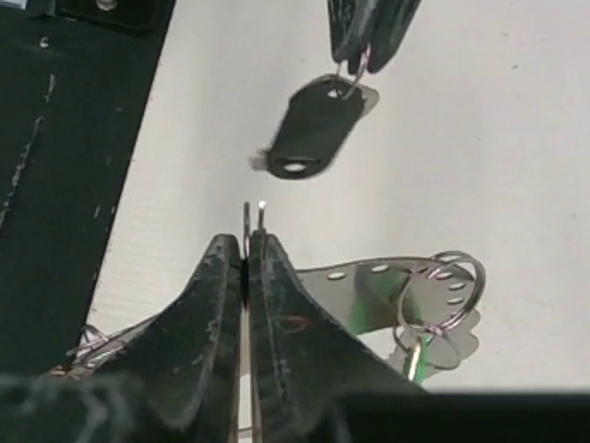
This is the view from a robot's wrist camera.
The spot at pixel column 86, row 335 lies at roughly 399 millimeters from the camera.
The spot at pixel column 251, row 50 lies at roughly 530 millimeters from the camera.
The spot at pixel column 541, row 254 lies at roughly 504 millimeters from the camera.
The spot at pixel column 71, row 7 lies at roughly 503 millimeters from the camera.
